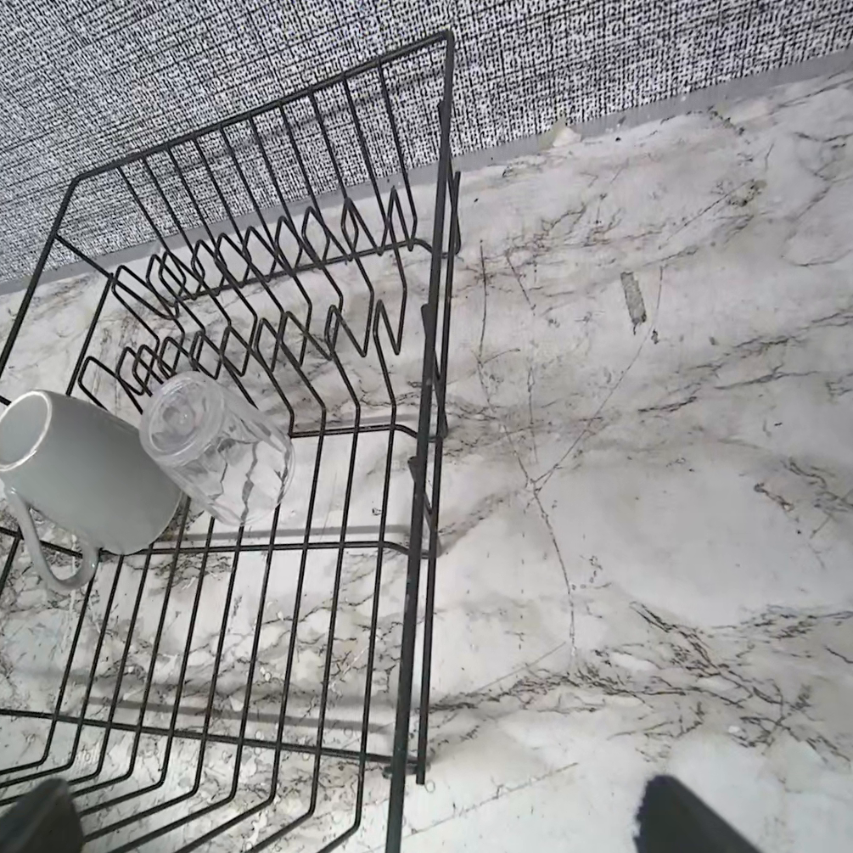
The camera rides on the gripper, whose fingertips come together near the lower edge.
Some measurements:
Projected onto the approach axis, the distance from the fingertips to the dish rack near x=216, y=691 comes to 22 cm.
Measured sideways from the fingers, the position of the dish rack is 9 cm to the left.
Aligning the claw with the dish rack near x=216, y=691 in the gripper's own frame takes 9 cm to the left and 19 cm down.
